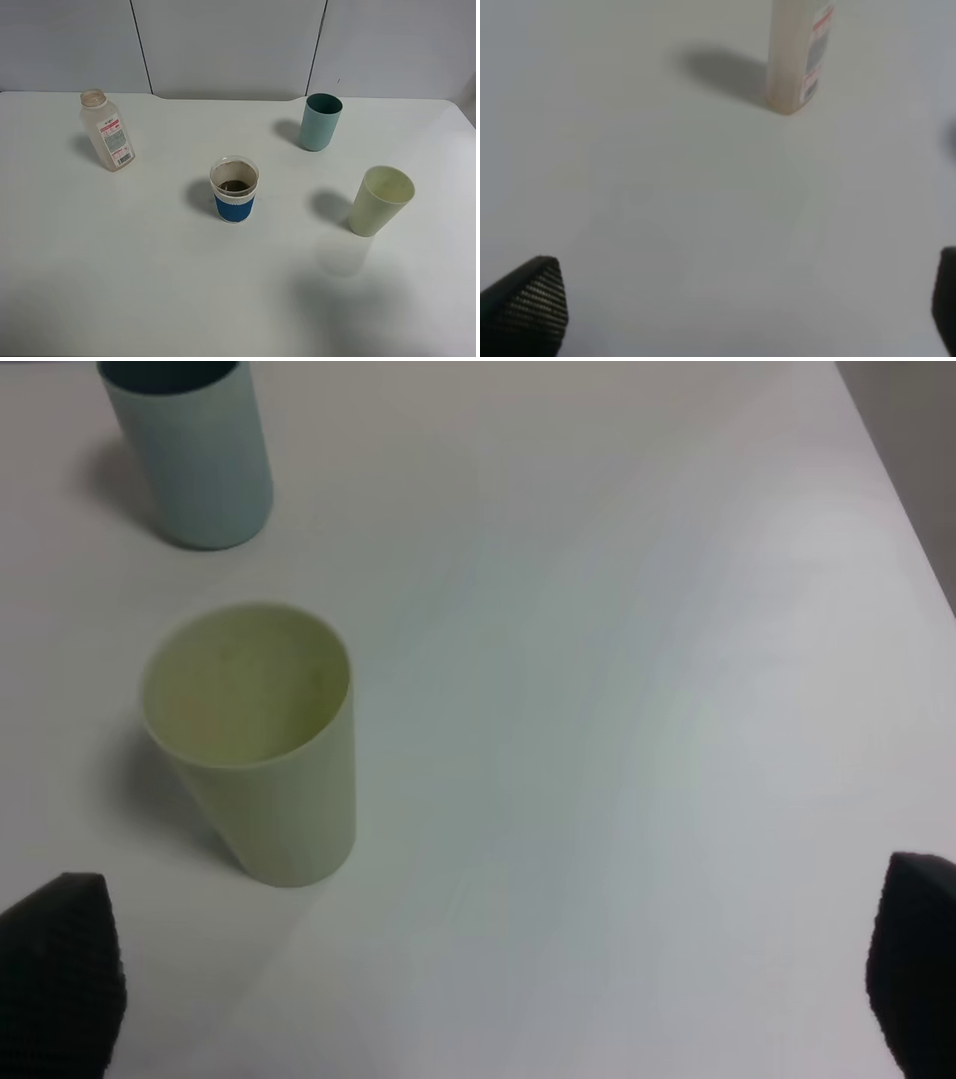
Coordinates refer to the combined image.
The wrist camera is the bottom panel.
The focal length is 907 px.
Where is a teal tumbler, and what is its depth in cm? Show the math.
Position in the image: (192, 449)
Endpoints: (137, 460), (261, 434)
Size in the image = √((261 − 137)² + (460 − 434)²) = 127 px
Actual size ≈ 6.3 cm
Depth = focal length × actual size / size in the image = 907 × 6.3 / 127 = 45.0 cm
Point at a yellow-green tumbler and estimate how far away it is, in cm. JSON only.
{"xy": [264, 742], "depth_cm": 38.8}
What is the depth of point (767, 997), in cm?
38.3
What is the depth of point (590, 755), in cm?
45.0
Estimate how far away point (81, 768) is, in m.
0.43
